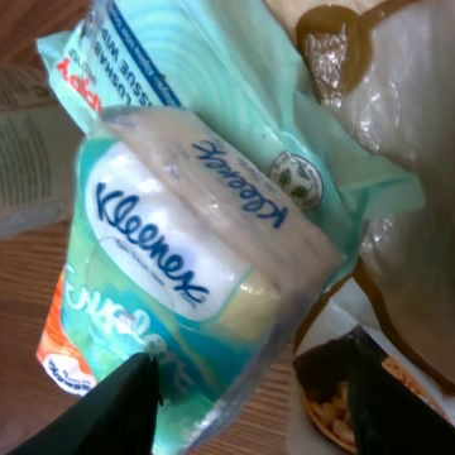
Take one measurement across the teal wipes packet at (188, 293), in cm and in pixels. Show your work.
True span ≈ 5.3 cm
Endpoints: (75, 212), (275, 355)
Span in pixels = √((275 − 75)² + (355 − 212)²) = 246 px
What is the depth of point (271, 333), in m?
0.08
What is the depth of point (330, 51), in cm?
10.3
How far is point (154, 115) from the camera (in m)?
0.09
